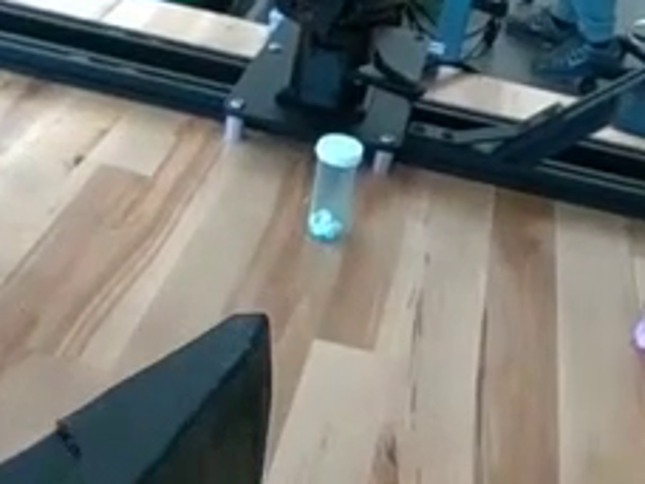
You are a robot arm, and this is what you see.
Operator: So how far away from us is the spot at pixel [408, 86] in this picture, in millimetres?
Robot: ~653 millimetres.
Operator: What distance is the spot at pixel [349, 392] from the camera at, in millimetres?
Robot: ~458 millimetres.
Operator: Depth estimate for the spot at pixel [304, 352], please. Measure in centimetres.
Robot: ~47.6 centimetres.
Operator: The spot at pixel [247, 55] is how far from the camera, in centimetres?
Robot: ~70.9 centimetres.
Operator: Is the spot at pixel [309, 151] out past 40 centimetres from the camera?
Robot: Yes.
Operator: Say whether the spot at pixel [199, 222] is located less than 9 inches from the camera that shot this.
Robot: No.
